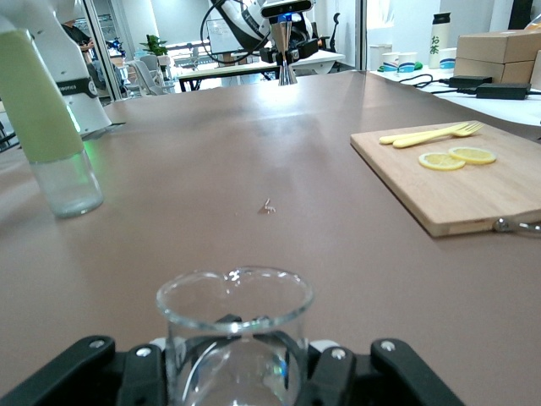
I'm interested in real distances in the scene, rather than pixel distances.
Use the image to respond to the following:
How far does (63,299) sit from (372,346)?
1.015 ft

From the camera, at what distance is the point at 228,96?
1.291 metres

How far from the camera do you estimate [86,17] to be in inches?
53.93

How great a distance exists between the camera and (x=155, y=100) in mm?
1412

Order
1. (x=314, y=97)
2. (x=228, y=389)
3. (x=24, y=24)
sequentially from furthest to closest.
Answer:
(x=314, y=97)
(x=24, y=24)
(x=228, y=389)

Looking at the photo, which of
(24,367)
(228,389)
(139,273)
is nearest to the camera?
(228,389)

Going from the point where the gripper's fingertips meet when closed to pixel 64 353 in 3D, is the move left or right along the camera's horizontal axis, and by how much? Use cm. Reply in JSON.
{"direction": "left", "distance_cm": 5.2}

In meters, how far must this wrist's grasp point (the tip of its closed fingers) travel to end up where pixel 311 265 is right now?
0.159

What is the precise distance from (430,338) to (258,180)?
34.1 cm

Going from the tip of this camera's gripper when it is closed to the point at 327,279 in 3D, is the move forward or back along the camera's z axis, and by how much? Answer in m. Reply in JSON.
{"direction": "forward", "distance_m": 0.131}

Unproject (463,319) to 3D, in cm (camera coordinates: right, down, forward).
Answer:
(14.1, 8.5, 23.9)

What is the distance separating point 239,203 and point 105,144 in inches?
21.70

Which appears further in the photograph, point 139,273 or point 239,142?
point 239,142

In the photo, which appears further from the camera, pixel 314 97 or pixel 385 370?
pixel 314 97

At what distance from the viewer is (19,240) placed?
1.379ft

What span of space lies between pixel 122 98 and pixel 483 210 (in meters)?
1.615

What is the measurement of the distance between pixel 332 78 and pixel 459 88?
21.94 inches

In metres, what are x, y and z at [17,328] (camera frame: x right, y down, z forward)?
(-0.221, 0.108, 0.281)

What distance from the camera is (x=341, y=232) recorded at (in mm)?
359

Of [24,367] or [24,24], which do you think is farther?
[24,24]

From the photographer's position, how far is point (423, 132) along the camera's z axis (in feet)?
1.802

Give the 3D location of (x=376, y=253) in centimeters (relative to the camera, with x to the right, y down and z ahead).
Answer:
(10.2, 4.8, 32.0)

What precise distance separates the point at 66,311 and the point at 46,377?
24.7 centimetres

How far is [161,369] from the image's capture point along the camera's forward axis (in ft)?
0.350

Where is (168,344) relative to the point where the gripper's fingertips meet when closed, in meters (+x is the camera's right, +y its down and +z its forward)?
(-0.024, -0.013, -0.056)

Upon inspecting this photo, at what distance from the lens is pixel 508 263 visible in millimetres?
287

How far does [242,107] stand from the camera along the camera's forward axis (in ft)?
3.439
